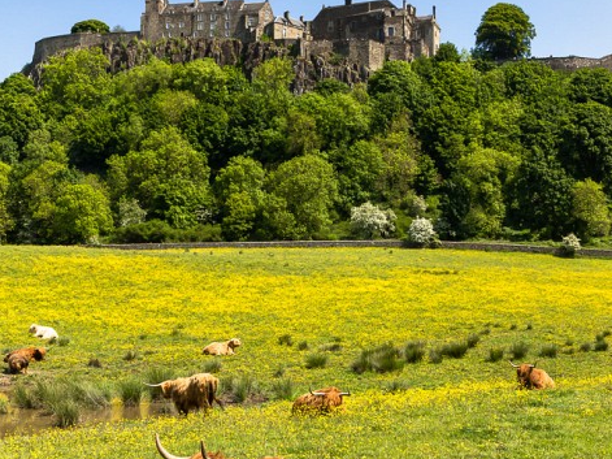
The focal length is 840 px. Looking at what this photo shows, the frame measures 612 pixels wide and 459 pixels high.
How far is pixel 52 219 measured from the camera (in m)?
74.0

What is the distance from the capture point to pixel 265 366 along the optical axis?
2711 cm

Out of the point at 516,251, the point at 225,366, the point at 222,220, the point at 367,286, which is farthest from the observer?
the point at 222,220

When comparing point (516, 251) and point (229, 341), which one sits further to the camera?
point (516, 251)

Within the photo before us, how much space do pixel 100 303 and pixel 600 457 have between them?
30.7 metres

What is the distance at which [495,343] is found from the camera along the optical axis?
98.7 ft

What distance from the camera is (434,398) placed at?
18911mm

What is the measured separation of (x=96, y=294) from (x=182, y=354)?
13932mm

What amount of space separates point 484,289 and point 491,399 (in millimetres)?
26173

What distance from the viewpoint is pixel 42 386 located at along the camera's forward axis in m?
21.5

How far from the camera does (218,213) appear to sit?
260 ft

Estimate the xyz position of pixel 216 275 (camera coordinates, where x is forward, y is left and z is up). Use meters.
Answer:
(46.92, 5.02, -2.55)

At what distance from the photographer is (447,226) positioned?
74.3 m

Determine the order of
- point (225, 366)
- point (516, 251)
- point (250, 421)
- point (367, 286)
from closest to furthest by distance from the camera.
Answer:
point (250, 421)
point (225, 366)
point (367, 286)
point (516, 251)

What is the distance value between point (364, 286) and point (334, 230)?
32.6 m

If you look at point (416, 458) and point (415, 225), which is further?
point (415, 225)

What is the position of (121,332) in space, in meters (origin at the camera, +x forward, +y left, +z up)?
(33.93, 7.50, -4.17)

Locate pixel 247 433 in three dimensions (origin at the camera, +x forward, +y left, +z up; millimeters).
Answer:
(15209, 1067, -3711)

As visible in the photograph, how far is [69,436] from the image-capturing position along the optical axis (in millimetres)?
16029

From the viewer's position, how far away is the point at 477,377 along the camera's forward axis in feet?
79.5

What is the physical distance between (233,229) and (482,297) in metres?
34.2

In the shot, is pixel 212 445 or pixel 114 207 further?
pixel 114 207

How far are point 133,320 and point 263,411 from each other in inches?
739
